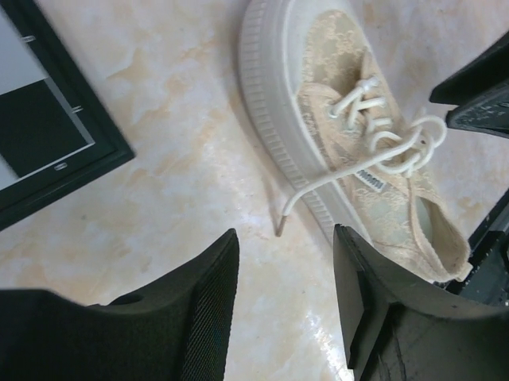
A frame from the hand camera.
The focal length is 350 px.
With y growing downward, would a filter keeping objects whose y is greater than the y of the ribbed sole keep the light cream canvas sneaker? yes
If the light cream canvas sneaker and the ribbed sole were packed in a box in reverse order from how the photo shows them, which side would the light cream canvas sneaker be on, right or left? left
A guess about which side of the light cream canvas sneaker the ribbed sole is on turned out incorrect. Which side was guessed, left or right? right
If objects were handed over in order from the top of the image to the bottom, which of the light cream canvas sneaker or the ribbed sole would be handed over last? the light cream canvas sneaker
